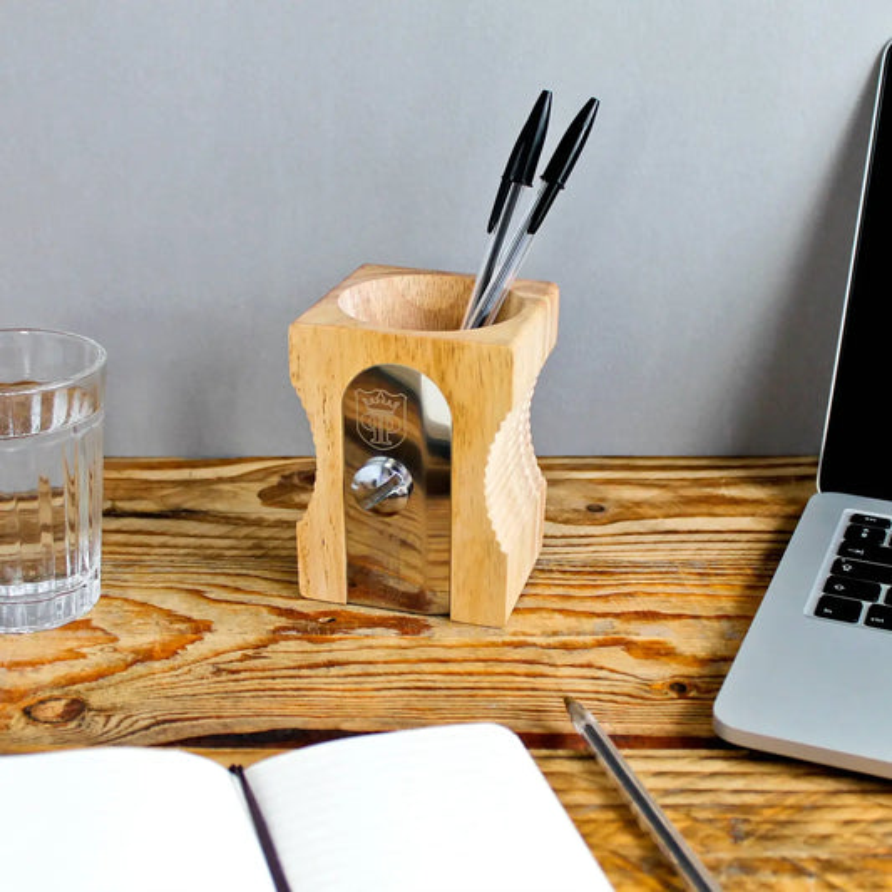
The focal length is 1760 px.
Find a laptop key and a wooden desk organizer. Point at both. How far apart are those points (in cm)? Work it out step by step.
Laptop key: pixel (852, 588), depth ≈ 61.3 cm
Wooden desk organizer: pixel (477, 424), depth ≈ 59.7 cm
Difference across the image ≈ 14.3 cm
Depth difference = 61.3 − 59.7 = 1.6 cm
Total distance = √(difference across the image² + depth difference²) = √(14.3² + 1.6²) = 14.4 cm
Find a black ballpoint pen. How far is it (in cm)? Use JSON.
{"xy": [512, 191], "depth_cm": 62.8}
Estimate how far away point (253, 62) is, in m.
0.692
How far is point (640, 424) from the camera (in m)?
0.753
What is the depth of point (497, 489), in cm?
61.8
